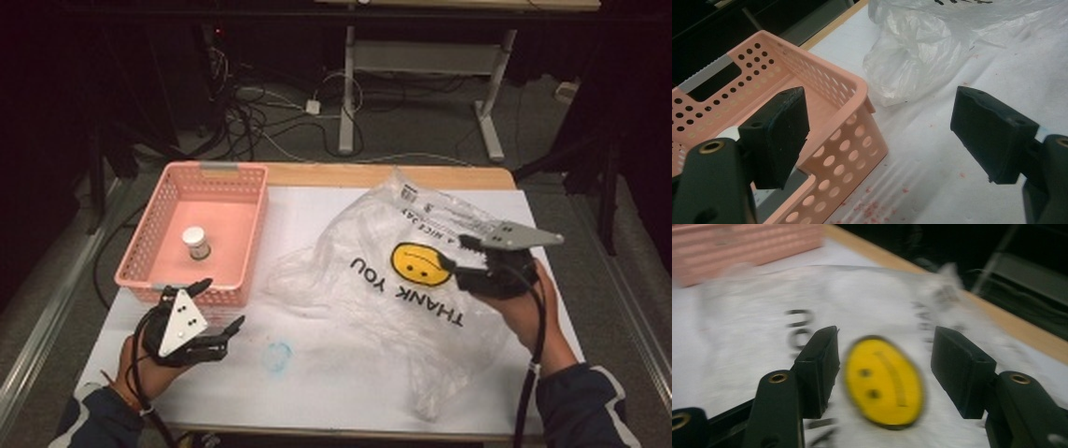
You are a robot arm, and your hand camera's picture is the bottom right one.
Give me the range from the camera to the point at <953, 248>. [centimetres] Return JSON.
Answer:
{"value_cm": 167.5}
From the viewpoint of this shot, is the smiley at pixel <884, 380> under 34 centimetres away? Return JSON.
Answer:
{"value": true}
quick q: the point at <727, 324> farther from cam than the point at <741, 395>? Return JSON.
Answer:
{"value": true}
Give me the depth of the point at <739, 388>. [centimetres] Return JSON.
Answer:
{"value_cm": 21.0}
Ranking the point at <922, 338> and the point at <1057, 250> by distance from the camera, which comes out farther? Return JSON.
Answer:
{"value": "point at <1057, 250>"}
